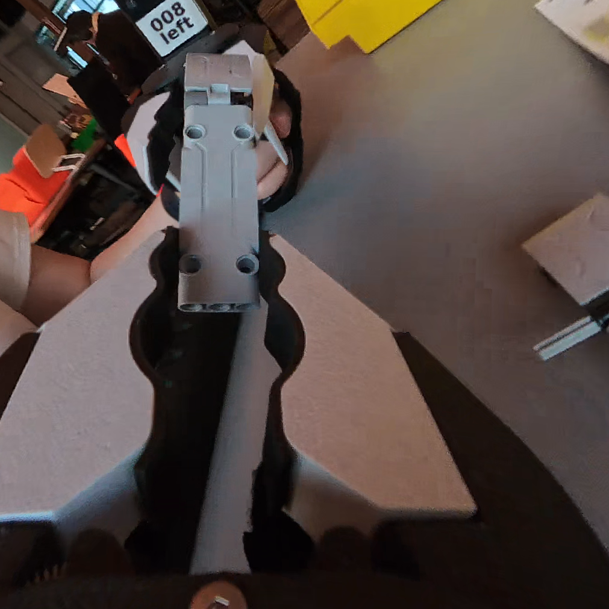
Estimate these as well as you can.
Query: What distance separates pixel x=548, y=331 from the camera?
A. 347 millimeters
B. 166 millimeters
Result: B
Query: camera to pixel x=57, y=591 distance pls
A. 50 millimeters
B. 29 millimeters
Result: A
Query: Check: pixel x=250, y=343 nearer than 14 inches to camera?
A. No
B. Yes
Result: B
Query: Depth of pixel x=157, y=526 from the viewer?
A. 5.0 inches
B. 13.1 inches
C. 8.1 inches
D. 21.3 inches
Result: C
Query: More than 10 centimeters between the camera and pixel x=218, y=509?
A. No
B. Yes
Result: B
